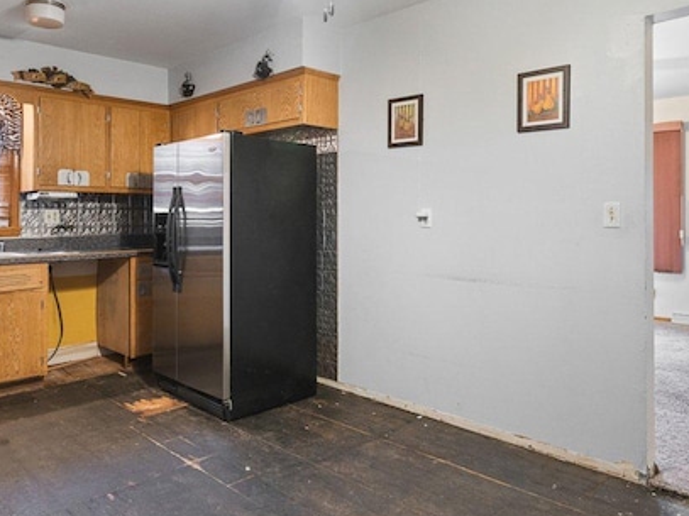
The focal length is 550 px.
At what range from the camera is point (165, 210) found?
3676mm

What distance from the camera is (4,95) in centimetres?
381

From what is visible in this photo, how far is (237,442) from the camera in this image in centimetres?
300

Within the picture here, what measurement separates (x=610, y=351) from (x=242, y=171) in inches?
85.2

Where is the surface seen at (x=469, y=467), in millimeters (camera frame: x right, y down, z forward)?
(591, 1013, 2841)

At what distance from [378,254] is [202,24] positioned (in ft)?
6.52

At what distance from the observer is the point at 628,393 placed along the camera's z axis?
2.80 metres

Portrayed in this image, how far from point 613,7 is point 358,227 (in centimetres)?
188

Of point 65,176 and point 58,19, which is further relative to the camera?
point 65,176

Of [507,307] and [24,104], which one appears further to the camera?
[24,104]

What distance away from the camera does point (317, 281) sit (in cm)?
400

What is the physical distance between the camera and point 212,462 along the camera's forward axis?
2746 mm

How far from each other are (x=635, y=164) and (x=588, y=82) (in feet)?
1.54

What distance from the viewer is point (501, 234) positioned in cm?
317

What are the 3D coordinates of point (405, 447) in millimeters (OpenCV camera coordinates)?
(305, 994, 3039)

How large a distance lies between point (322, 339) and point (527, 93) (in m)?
2.12

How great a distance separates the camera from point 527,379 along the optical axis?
3108 mm

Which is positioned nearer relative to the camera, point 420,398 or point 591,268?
point 591,268

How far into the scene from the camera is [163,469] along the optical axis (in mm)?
2646

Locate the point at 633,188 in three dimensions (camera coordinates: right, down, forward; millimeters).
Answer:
(1328, -330, 2733)

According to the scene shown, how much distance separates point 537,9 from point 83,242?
3.74m
